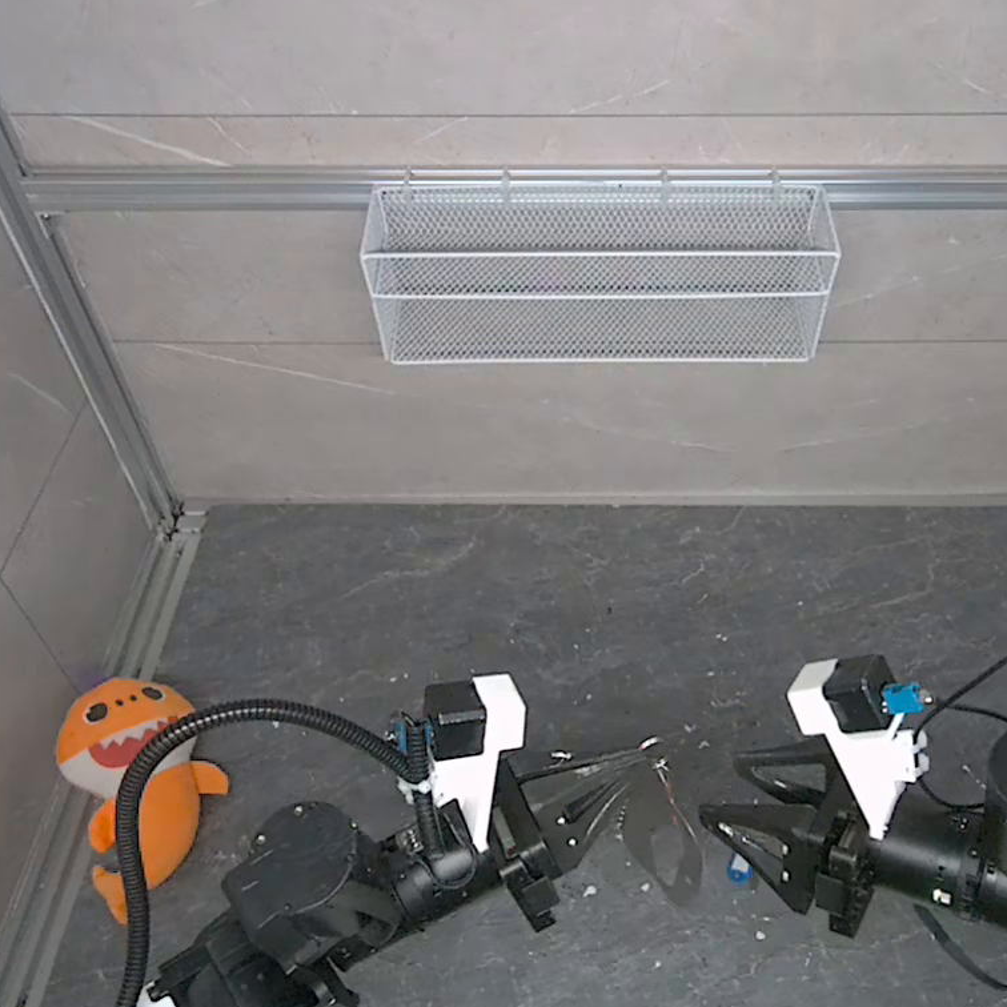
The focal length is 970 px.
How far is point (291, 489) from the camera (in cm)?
125.4
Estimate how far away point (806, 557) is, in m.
1.181
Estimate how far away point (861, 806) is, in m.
0.507
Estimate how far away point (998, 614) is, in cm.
112.1
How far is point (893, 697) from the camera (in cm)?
48.4
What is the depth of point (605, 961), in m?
0.872
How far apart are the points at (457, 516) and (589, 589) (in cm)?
20.4
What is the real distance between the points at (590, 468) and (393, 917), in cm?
77.2
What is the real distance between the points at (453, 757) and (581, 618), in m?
0.639
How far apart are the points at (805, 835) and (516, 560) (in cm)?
71.9
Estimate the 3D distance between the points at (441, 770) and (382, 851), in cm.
6.9
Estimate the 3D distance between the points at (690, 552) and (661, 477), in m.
0.110
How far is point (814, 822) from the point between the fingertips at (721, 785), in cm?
8.8
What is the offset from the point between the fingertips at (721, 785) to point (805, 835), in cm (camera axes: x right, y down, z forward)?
3.3, 1.0, -8.2
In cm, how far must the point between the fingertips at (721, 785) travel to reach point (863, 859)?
10.6
